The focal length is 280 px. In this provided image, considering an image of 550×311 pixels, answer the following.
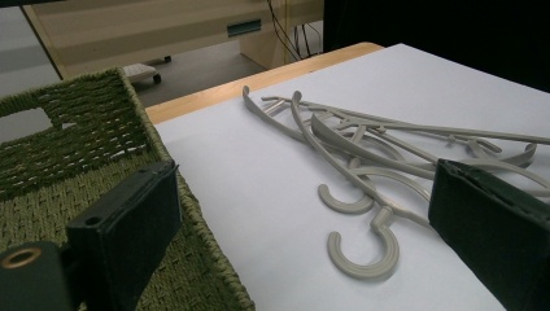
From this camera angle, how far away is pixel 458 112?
0.450m

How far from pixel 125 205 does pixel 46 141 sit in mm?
329

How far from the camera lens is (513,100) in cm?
47.2

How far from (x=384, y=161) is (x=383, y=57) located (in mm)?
364

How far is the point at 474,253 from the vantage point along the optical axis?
7.7cm

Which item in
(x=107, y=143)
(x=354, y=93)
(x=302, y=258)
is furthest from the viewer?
(x=354, y=93)

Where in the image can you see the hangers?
[389,149]

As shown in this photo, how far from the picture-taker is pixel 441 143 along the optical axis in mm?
391

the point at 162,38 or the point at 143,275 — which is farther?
the point at 162,38

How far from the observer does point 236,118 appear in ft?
1.444

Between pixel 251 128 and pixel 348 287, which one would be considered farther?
pixel 251 128

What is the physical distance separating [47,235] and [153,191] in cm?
28.8

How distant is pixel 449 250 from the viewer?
0.267 meters

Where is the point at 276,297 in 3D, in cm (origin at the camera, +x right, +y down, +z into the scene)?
(0.1, 12.0, 23.6)

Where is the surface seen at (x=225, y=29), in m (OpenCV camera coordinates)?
(-0.275, -0.686, 1.523)

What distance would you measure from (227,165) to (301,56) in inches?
67.42

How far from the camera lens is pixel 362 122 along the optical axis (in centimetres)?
39.8

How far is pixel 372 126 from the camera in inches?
15.22
